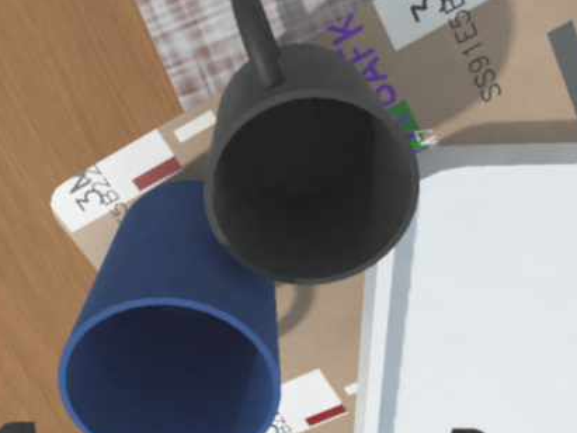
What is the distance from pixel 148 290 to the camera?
0.693 feet

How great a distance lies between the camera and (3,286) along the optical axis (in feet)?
3.718

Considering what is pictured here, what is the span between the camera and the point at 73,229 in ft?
1.027

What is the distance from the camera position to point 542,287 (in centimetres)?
34.2

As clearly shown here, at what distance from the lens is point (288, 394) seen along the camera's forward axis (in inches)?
14.71

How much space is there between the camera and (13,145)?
100.2cm

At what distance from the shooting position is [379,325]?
0.317 metres

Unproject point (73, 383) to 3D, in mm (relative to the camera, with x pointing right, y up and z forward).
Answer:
(-89, -69, 234)

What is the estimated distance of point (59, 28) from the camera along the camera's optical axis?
918 mm

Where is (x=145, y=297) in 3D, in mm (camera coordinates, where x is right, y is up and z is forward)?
(-52, -29, 207)

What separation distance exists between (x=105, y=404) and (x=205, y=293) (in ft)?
0.272
